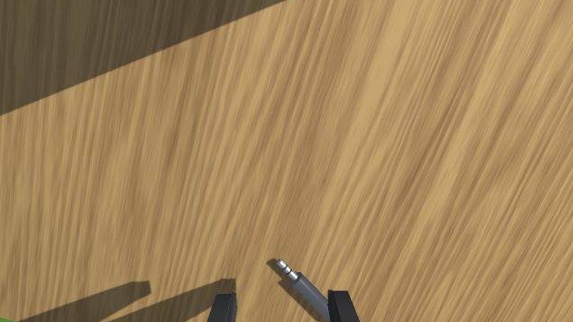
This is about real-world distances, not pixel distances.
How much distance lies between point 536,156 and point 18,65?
241 millimetres

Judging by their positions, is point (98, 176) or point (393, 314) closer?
point (98, 176)

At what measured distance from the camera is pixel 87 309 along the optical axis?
0.650ft

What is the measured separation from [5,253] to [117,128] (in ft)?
0.292

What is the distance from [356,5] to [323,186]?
83 millimetres

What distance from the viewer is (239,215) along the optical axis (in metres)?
0.185

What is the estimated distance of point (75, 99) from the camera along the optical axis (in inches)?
6.45

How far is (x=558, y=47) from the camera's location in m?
0.166

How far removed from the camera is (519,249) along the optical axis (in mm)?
199

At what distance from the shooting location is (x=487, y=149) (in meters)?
0.180

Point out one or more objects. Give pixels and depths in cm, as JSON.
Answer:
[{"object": "plug", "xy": [306, 289], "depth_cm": 19.1}]

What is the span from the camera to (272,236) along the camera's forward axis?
0.190 meters

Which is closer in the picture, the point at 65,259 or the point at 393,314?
the point at 65,259

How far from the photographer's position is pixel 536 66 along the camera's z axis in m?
0.169

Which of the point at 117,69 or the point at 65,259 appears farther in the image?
the point at 65,259

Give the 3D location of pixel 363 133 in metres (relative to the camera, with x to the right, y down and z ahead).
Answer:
(0.036, -0.013, 0.175)

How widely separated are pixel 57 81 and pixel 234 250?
0.112 metres

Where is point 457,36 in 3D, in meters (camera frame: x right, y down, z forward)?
(0.075, -0.055, 0.163)
